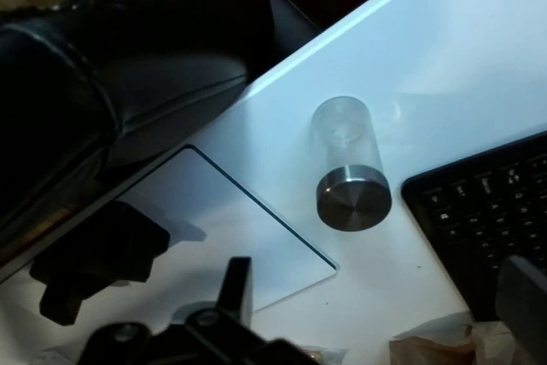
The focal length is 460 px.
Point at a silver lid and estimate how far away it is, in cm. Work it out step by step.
Position in the image: (352, 192)
Edges: (316, 202), (389, 194)
Apparent size = sqrt((389 - 316)**2 + (202 - 194)**2) = 73 px
Physical size ~ 4.2 cm
Distance = focal length * physical size / apparent size = 460 * 4.2 / 73 = 26.5 cm
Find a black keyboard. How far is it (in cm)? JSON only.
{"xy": [505, 204], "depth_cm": 36.0}
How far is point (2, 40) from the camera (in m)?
0.161
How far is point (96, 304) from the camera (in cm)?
48.5
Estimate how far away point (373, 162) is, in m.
0.267
